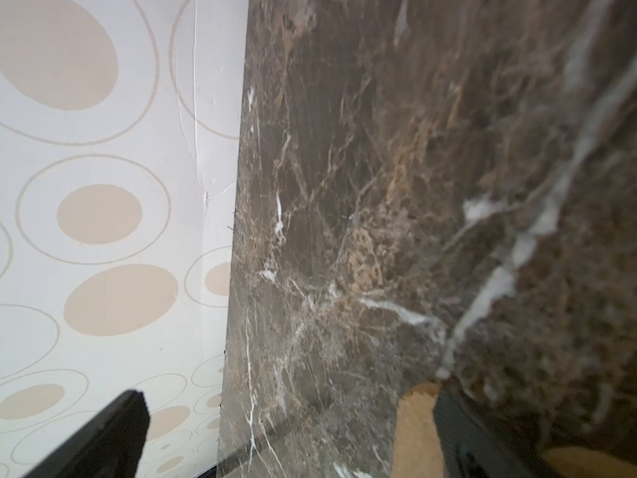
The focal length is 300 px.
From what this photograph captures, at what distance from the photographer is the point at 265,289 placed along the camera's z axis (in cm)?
22.7

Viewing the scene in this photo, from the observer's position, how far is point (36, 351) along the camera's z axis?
0.277m

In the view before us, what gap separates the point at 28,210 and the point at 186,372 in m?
0.339

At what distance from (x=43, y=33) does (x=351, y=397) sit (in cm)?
24.4

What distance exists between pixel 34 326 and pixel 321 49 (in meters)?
0.332

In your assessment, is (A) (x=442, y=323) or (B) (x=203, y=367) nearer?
(A) (x=442, y=323)

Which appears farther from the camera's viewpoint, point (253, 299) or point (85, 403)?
point (85, 403)

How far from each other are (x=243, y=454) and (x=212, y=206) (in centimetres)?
34.6

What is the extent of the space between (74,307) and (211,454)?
2.252ft

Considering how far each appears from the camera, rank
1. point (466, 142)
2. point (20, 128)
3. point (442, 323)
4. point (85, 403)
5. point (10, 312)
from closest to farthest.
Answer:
point (466, 142), point (442, 323), point (20, 128), point (10, 312), point (85, 403)

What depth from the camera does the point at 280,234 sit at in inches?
7.35

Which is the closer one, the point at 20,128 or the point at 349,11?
the point at 349,11

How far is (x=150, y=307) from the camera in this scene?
32.8 centimetres

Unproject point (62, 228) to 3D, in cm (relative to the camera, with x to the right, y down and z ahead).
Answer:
(-19.9, -0.8, 21.8)

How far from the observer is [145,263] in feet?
0.933

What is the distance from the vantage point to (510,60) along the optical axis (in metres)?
0.073

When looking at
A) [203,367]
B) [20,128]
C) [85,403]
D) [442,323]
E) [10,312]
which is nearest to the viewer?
[442,323]

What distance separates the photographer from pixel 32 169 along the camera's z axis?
0.183 metres

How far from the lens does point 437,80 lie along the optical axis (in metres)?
0.088

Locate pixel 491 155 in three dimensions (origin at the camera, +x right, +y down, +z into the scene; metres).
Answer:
(0.044, -0.020, 0.081)

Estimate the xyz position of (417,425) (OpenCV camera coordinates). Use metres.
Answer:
(0.036, 0.065, 0.118)

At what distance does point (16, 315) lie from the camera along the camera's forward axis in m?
0.241

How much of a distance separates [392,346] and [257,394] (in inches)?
8.77
